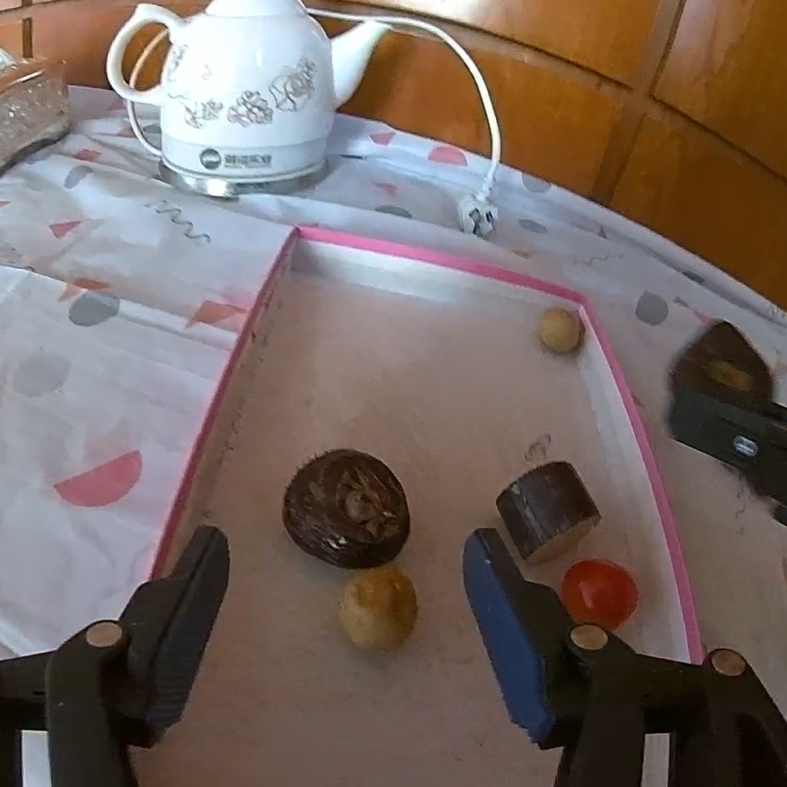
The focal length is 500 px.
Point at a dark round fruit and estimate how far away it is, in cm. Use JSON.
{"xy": [346, 506], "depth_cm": 16.1}
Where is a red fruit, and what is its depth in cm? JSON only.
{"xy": [600, 591], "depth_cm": 15.2}
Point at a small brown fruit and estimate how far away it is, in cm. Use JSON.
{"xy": [377, 602], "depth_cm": 14.1}
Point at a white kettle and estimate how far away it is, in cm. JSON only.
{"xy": [255, 82], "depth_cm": 30.4}
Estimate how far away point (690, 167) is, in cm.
38.4
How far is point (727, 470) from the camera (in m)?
0.249
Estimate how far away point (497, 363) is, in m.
0.263
